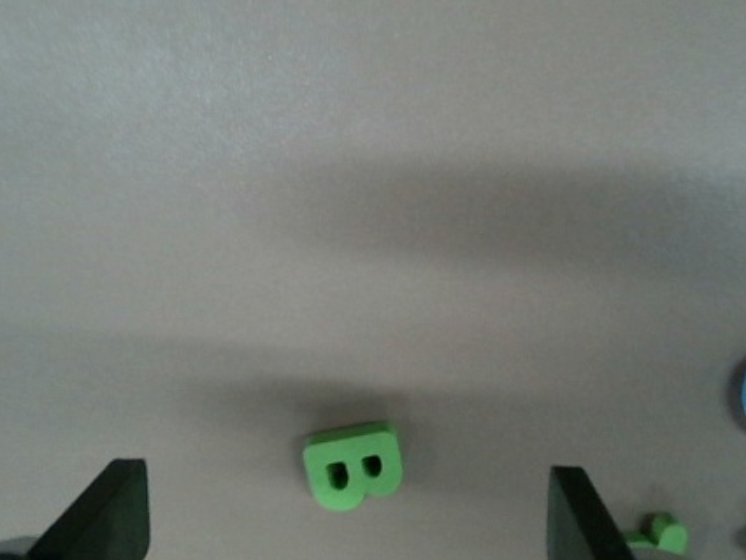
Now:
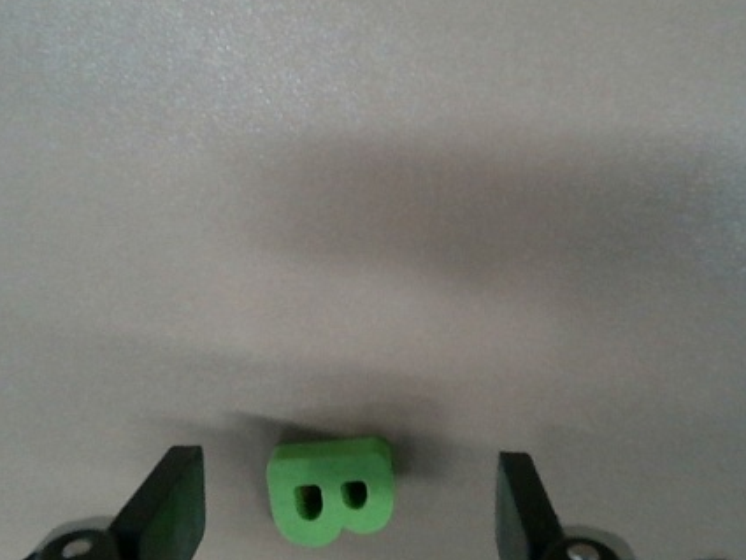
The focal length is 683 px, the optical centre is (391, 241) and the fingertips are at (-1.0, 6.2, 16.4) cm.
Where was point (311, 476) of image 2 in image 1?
[338, 455]
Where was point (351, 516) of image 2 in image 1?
[371, 484]
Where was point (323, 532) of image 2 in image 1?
[350, 498]
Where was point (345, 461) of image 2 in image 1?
[363, 440]
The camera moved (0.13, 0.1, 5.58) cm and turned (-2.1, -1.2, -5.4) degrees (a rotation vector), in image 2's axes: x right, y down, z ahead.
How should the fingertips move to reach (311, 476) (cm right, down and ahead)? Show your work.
Same point in image 1: (338, 455)
Lens distortion: small
Corrected for the turn = (338, 455) rotated by (2.1, 1.2, 5.4) degrees = (334, 422)
Disparity in y = 422 - 476 = -54 px
Pixels from centre = 422 - 241 = 181 px
Depth = (focal length * move down - pixels from centre * move ahead) / disparity = (683 * 0.1 - 181 * 5.58) / (-54) = (68.3 - 1009.98) / (-54) = -941.68 / (-54) = 17.4 cm
Right of the camera = (x - centre x) * depth / focal length = (311 - 391) * 17.4 / 683 = -2.0 cm
Down from the camera = (y - centre y) * depth / focal length = (476 - 241) * 17.4 / 683 = 6.0 cm
Offset = (right, down, depth) - fingertips = (-2.0, 6.0, 17.4) - (-1.0, 6.2, 16.4) = (-1.0, -0.2, 1.0) cm
Would closing now pinch that exact spot? maybe
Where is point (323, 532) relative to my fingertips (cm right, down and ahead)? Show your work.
Same point in image 1: (350, 498)
Lens distortion: small
Corrected for the turn = (350, 498) rotated by (2.1, 1.2, 5.4) degrees = (342, 465)
Disparity in y = 465 - 532 = -67 px
Pixels from centre = 465 - 241 = 224 px
Depth = (focal length * move down - pixels from centre * move ahead) / disparity = (683 * 0.1 - 224 * 5.58) / (-67) = (68.3 - 1249.92) / (-67) = -1181.62 / (-67) = 17.6 cm
Right of the camera = (x - centre x) * depth / focal length = (323 - 391) * 17.6 / 683 = -1.8 cm
Down from the camera = (y - centre y) * depth / focal length = (532 - 241) * 17.6 / 683 = 7.5 cm
Offset = (right, down, depth) - fingertips = (-1.8, 7.5, 17.6) - (-1.0, 6.2, 16.4) = (-0.8, 1.3, 1.2) cm
Would closing now pinch that exact spot? maybe
